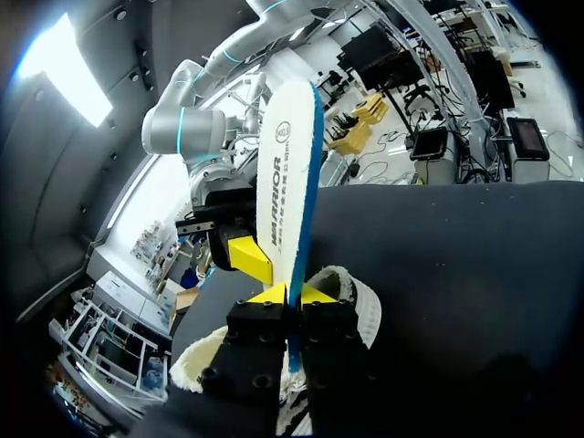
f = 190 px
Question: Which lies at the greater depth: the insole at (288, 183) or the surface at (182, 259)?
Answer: The surface at (182, 259)

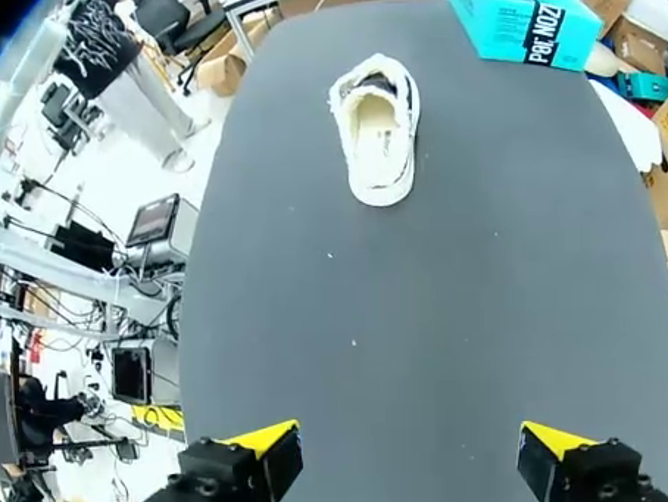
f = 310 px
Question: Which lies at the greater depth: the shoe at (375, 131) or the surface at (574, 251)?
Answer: The shoe at (375, 131)

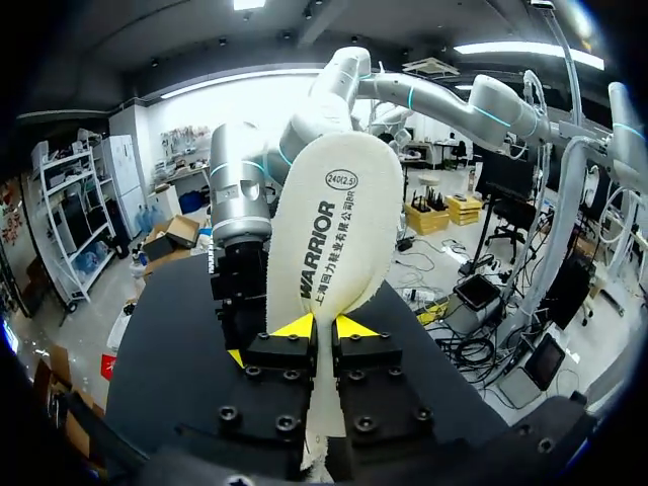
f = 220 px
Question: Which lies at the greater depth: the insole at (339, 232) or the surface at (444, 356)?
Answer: The surface at (444, 356)

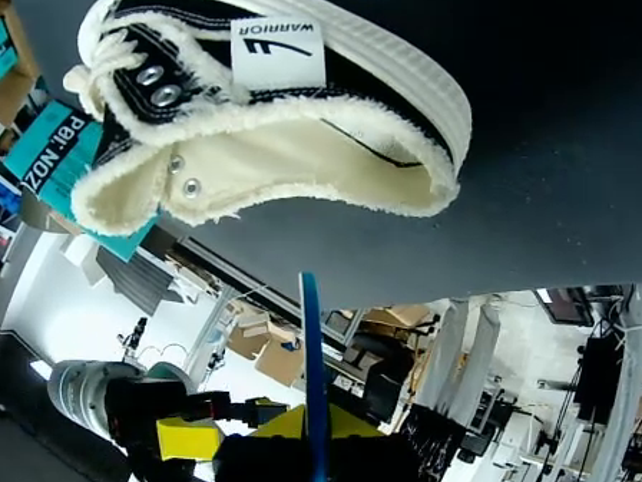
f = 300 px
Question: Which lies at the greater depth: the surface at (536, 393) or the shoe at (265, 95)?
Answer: The surface at (536, 393)

